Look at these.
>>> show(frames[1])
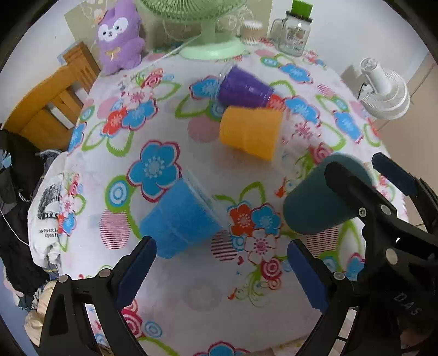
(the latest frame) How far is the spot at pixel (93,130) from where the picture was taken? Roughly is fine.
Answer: 254 mm
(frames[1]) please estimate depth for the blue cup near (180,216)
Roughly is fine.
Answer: 142 mm
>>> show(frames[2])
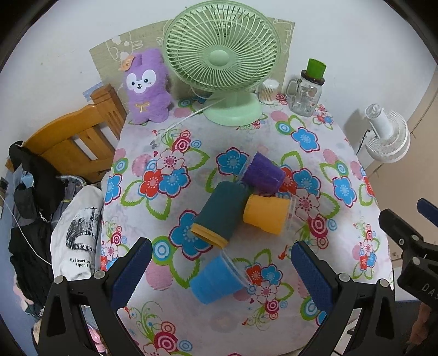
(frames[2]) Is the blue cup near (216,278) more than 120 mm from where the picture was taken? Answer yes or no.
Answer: yes
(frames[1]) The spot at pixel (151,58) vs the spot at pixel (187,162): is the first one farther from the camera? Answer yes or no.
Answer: yes
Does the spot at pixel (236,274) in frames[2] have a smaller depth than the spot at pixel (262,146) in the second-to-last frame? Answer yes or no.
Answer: no
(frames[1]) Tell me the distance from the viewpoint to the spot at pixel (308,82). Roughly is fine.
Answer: 290 mm
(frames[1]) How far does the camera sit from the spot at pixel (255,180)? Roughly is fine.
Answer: 219 mm
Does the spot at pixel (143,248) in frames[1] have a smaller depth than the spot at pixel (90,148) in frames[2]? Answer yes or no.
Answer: yes
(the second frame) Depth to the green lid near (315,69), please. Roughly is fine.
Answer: 308 mm
